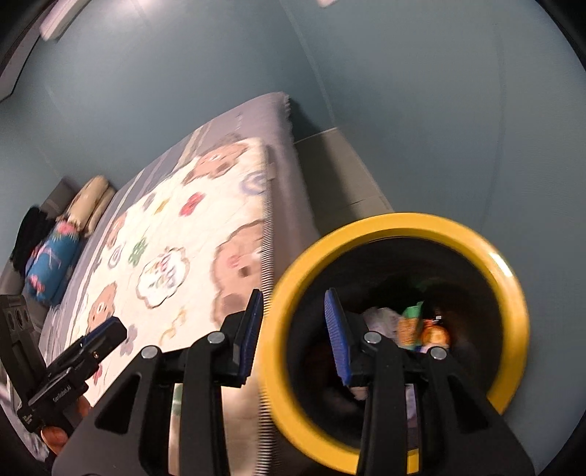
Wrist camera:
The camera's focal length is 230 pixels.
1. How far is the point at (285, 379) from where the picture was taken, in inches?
7.3 in
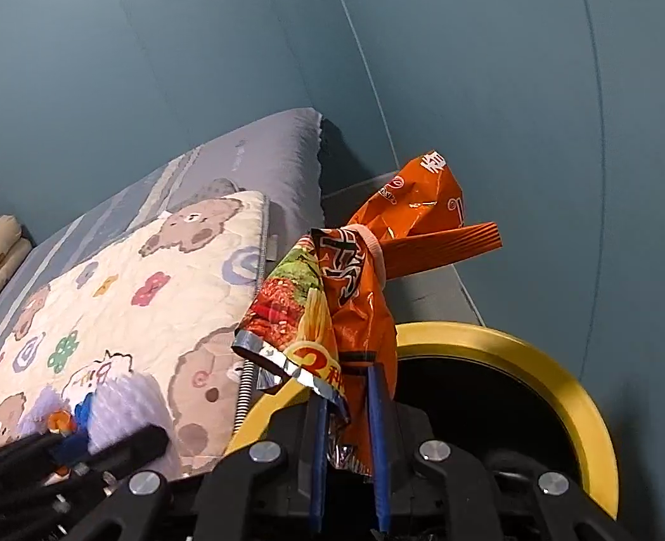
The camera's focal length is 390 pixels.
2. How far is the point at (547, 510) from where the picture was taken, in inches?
2.2 in
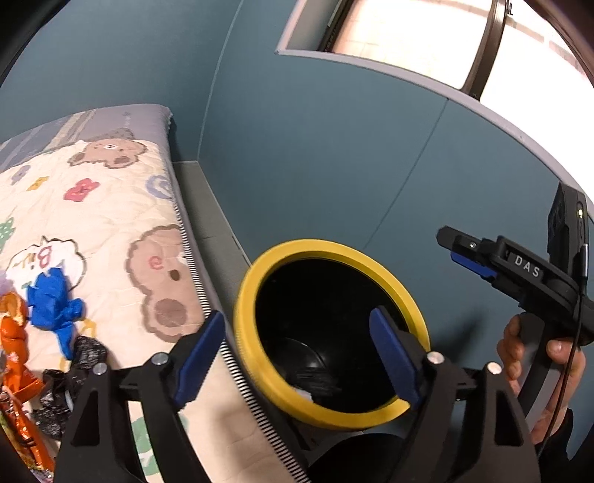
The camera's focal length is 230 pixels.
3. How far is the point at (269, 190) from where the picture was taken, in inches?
30.7 in
